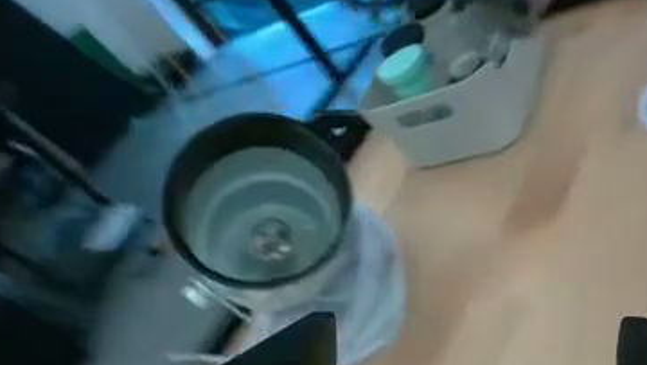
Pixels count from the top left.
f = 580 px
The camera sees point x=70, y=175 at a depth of 146.5 in.
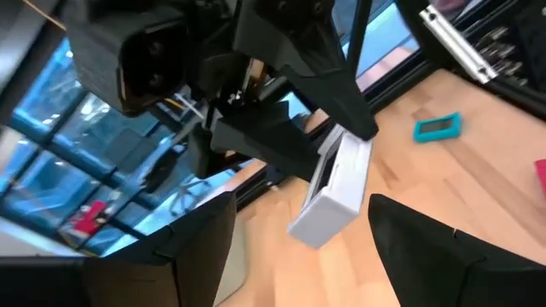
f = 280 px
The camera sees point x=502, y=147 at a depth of 13.3 in.
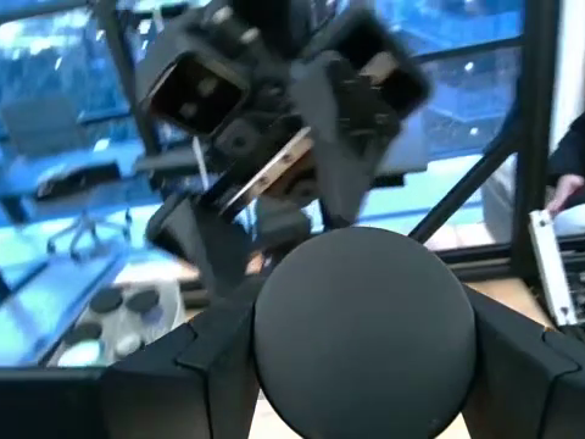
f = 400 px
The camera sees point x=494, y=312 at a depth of 3.1 in.
